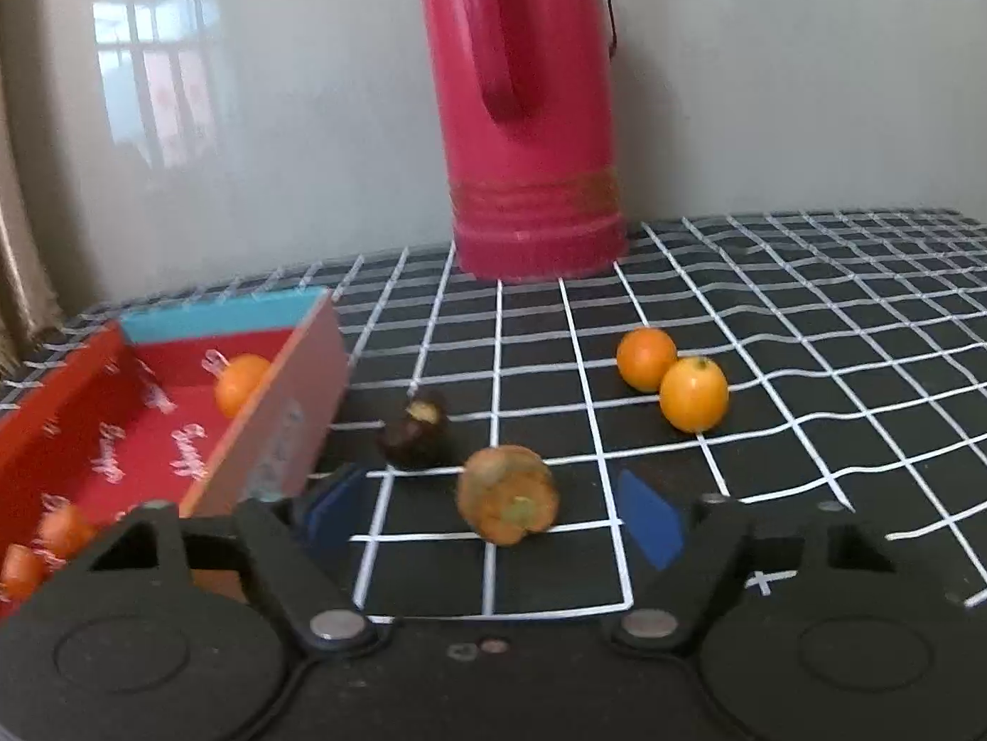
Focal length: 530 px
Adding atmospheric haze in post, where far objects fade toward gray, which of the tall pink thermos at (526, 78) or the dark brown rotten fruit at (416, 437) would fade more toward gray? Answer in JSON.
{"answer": "the tall pink thermos"}
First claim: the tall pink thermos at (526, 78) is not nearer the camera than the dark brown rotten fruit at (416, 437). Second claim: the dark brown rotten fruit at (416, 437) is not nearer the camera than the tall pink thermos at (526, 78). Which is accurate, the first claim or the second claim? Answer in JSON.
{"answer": "the first claim"}
